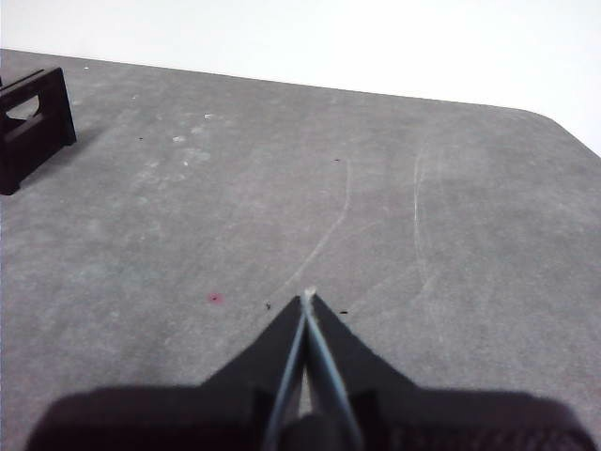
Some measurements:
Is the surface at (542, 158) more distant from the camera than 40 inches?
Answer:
No.
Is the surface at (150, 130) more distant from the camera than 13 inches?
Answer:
Yes.
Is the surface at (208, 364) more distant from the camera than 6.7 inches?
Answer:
Yes.
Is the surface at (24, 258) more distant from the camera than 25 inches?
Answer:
No.
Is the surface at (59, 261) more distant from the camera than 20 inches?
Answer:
No.
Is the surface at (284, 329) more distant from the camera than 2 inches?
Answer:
Yes.
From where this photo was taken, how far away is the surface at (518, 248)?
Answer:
Close to 15.1 inches.
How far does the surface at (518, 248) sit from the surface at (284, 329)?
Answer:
About 13.5 inches.
